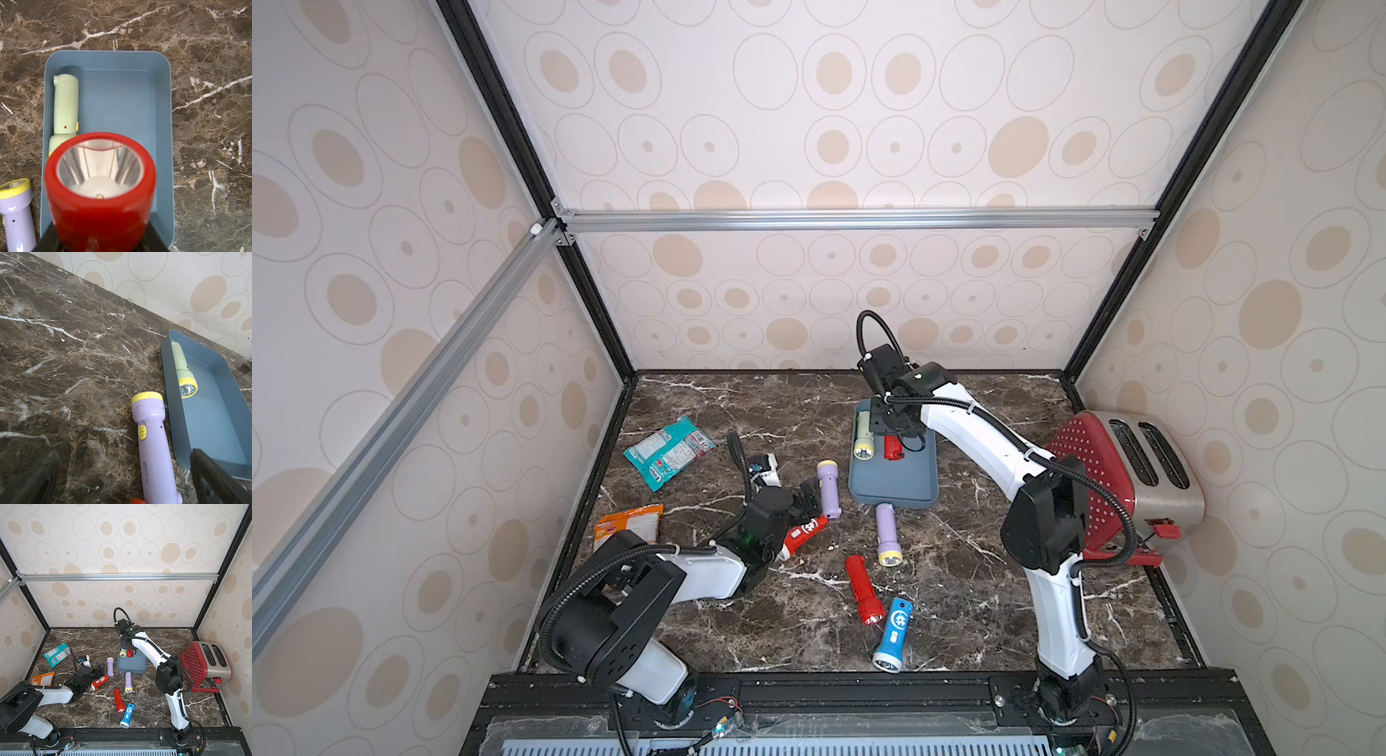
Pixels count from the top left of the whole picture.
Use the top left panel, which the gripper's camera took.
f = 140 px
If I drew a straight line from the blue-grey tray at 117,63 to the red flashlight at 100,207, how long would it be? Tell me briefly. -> About 22.4 centimetres apart.
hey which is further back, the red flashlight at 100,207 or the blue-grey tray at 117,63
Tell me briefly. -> The blue-grey tray is farther.
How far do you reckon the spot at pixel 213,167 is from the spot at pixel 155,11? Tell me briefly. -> I'd say 28.0 centimetres.
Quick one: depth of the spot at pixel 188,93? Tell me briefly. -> 27.5 centimetres or so.
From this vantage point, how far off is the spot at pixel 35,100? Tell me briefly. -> Its depth is about 22.0 centimetres.
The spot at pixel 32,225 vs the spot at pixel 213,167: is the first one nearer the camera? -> Yes.
